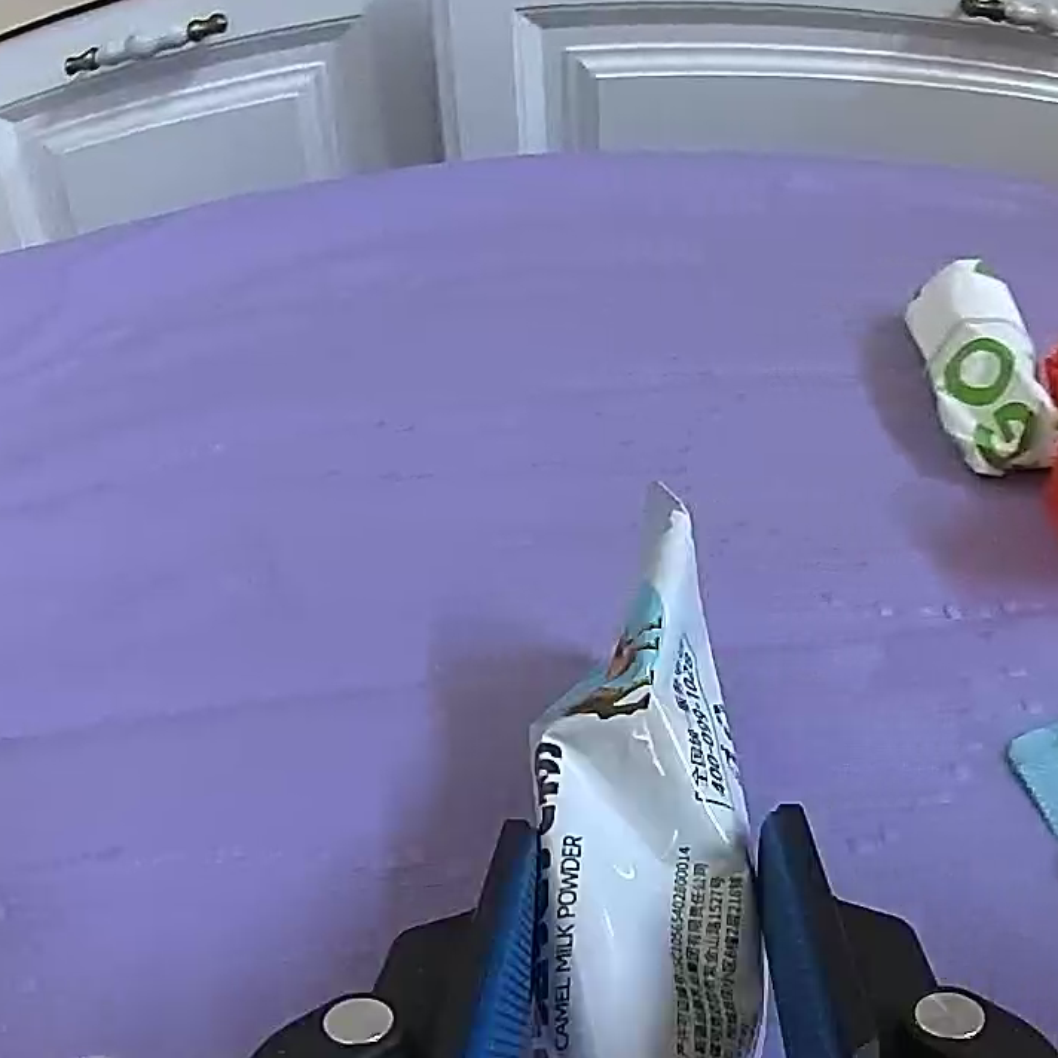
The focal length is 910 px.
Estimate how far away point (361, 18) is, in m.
0.468
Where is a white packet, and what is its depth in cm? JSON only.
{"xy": [650, 933], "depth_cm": 10.9}
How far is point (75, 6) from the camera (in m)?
0.406
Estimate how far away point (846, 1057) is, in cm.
7.2
